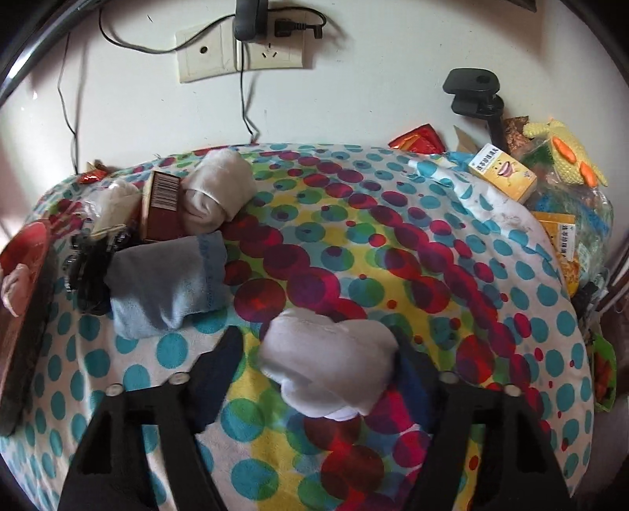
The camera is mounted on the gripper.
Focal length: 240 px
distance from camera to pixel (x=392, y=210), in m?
About 0.22m from the camera.
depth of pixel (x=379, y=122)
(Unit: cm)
30cm.
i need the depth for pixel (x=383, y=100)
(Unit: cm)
It's 27cm away.
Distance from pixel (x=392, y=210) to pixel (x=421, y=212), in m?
The distance is about 0.03m.
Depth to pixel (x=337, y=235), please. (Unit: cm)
About 19cm from the camera.
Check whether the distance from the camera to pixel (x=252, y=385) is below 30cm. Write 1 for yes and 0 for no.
1
